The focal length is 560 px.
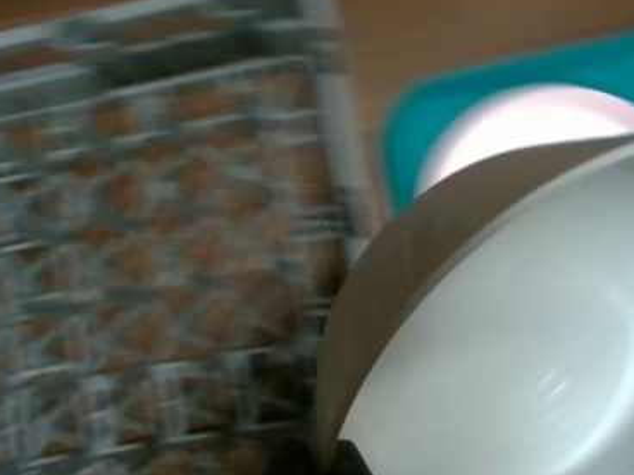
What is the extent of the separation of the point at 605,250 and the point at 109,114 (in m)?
0.352

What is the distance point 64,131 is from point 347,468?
1.247 feet

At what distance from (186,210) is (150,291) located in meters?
0.062

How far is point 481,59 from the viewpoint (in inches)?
16.31

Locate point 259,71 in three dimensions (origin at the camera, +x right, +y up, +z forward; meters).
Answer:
(-0.040, 0.115, 0.395)

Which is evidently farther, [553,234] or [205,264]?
[205,264]

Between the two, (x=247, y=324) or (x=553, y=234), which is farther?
(x=247, y=324)

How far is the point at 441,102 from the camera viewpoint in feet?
1.349

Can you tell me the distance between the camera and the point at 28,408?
15.06 inches

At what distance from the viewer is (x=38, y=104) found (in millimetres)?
386

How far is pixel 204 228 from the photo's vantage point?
1.286 ft

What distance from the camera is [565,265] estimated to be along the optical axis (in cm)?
13.1

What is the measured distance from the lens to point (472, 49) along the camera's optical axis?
0.416m

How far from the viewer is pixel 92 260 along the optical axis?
1.285ft

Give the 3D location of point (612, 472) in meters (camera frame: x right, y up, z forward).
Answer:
(0.074, -0.059, 0.135)

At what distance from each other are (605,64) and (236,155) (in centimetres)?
27.3

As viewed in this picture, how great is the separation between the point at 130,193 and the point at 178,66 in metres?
0.094

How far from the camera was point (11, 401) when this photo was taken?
38.4 centimetres

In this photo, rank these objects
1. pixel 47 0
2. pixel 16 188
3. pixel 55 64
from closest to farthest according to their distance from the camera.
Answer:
pixel 55 64, pixel 16 188, pixel 47 0

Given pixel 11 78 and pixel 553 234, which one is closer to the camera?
pixel 553 234

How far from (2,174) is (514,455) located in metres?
0.386

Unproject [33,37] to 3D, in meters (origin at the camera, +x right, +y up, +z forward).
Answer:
(-0.169, 0.119, 0.339)

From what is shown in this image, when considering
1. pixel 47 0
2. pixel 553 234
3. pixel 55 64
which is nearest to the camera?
pixel 553 234
